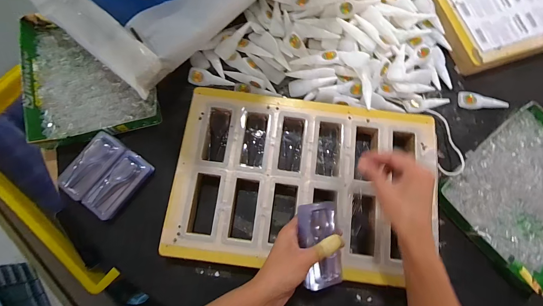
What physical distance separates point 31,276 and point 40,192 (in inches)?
8.37

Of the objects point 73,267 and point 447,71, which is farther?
point 73,267

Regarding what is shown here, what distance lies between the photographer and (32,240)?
667 millimetres

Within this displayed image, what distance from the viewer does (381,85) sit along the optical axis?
0.51 meters

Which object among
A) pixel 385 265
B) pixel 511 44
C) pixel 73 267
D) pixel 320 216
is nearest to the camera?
pixel 320 216

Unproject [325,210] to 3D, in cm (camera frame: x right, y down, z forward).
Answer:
(7.3, 7.8, 37.9)

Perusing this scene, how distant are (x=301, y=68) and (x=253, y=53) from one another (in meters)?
0.10

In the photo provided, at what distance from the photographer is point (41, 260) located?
64.2 cm

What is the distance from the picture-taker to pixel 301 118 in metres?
0.47

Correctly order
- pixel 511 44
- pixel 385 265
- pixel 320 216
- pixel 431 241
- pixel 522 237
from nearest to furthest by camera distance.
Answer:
pixel 431 241 → pixel 320 216 → pixel 385 265 → pixel 522 237 → pixel 511 44

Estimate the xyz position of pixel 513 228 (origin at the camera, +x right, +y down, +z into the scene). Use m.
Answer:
(0.402, 0.125, 0.462)

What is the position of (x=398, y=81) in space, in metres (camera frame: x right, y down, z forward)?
(0.228, -0.129, 0.501)

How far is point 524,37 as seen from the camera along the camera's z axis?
0.52m

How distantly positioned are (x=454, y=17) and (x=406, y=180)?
1.327ft

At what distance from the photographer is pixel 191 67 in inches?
20.43

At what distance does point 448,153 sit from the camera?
1.638 ft

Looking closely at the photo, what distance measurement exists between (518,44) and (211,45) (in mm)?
567

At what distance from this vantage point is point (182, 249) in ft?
1.38

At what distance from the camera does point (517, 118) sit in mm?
500

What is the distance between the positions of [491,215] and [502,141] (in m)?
0.13

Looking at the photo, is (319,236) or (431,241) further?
(319,236)

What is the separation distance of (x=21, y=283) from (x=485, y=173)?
0.90m
